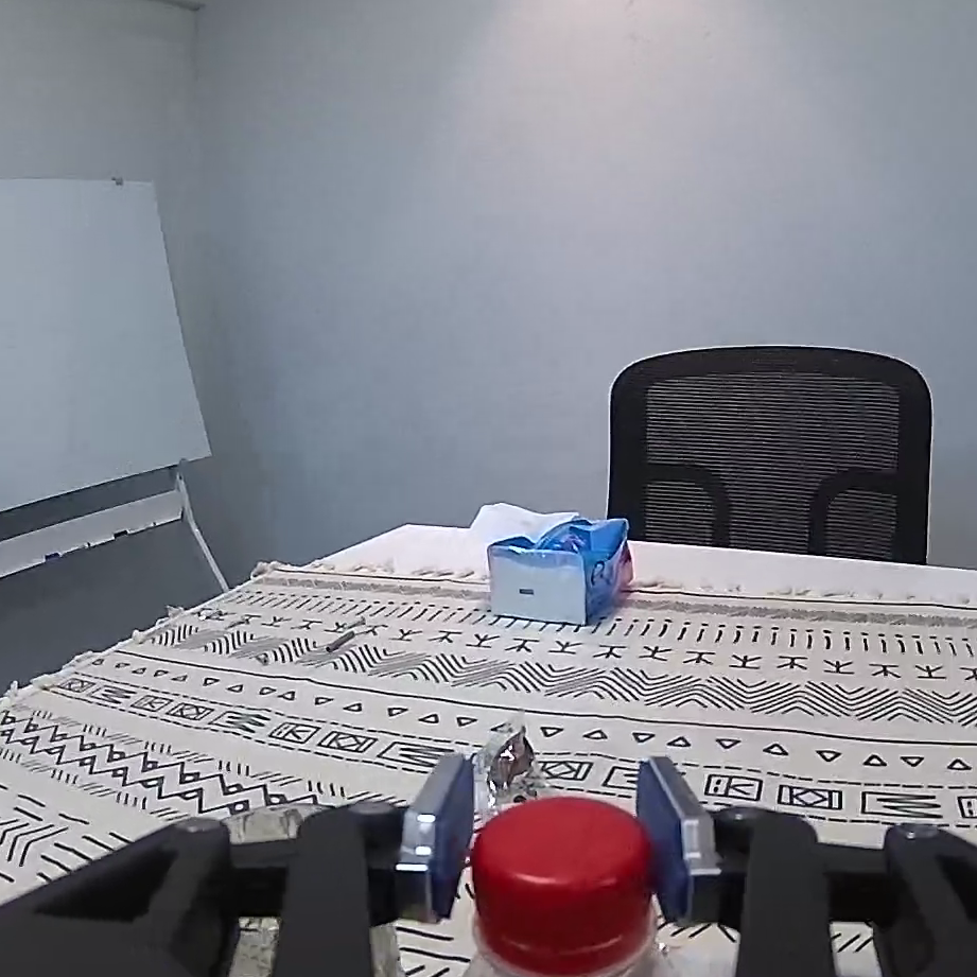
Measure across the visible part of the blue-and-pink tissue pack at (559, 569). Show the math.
Real span ≈ 10.0 cm
Endpoints: (557, 525), (563, 623)
Apparent span = √((563 − 557)² + (623 − 525)²) = 98 px
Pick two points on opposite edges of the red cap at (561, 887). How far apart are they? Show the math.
Real span ≈ 2.5 cm
Endpoints: (474, 894), (648, 881)
Apparent span = √((648 − 474)² + (894 − 881)²) = 174 px
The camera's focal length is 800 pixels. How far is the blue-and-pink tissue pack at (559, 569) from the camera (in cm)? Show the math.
Distance from the camera = focal length × real span / apparent span = 800 × 10.0 / 98 = 81.6 cm
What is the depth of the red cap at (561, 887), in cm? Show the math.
Distance from the camera = focal length × real span / apparent span = 800 × 2.5 / 174 = 11.5 cm
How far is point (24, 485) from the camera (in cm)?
172.7
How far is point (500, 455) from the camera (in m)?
2.044
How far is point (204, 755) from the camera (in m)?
0.540
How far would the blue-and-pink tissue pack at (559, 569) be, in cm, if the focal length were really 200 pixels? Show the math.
Distance from the camera = focal length × real span / apparent span = 200 × 10.0 / 98 = 20.4 cm
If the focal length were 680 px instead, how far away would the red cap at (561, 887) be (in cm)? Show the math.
Distance from the camera = focal length × real span / apparent span = 680 × 2.5 / 174 = 9.8 cm
